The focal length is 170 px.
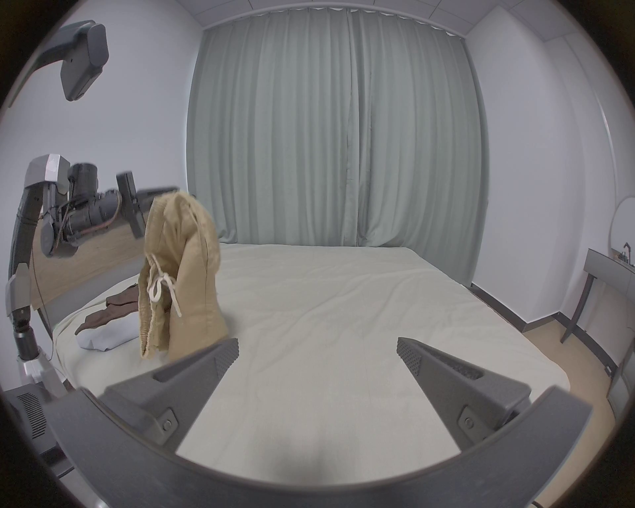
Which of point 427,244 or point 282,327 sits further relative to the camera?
point 427,244

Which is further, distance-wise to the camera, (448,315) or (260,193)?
(260,193)

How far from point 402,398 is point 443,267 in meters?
1.55

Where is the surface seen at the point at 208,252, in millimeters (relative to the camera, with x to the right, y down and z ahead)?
(-189, -4, 270)

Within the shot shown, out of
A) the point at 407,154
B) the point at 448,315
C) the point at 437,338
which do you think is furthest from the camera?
the point at 407,154

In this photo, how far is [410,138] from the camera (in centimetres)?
110.9

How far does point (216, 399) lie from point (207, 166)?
168.1 centimetres

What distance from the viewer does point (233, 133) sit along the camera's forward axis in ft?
3.91

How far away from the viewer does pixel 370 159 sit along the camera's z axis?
4.094ft

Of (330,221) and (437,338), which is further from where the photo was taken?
(330,221)

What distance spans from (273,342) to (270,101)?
170.4 centimetres

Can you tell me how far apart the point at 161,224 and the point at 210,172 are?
147.4 cm

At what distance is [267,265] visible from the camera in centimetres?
100.4

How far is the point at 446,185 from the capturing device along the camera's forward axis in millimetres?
1179

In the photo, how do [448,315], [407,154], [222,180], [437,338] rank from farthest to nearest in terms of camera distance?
1. [222,180]
2. [407,154]
3. [448,315]
4. [437,338]

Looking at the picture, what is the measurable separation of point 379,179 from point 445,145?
69.8 centimetres

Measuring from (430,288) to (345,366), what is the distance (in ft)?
1.98

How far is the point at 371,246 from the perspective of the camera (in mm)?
1422

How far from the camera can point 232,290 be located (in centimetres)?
70.9

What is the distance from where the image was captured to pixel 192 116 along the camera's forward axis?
43.22 inches

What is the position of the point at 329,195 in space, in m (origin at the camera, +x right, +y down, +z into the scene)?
(0.107, -0.481, 1.368)

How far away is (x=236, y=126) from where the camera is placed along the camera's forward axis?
1.18 meters

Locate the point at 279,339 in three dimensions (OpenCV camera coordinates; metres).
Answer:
(-0.107, 0.241, 0.452)
